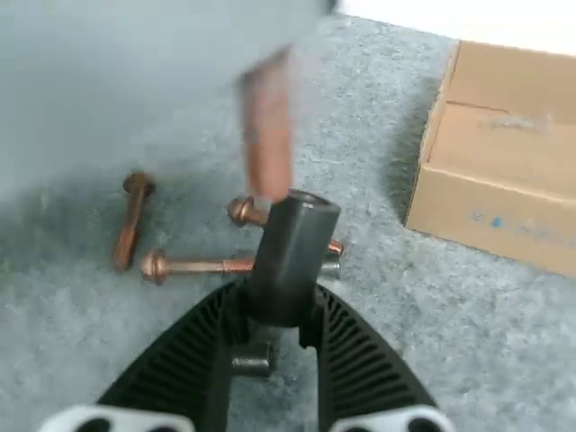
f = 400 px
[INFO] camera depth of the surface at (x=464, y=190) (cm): 21.2
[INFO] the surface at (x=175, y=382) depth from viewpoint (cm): 8.2
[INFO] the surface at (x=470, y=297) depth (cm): 21.8
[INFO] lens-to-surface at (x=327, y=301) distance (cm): 11.3
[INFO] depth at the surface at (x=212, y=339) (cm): 9.7
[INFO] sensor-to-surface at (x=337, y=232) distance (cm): 25.1
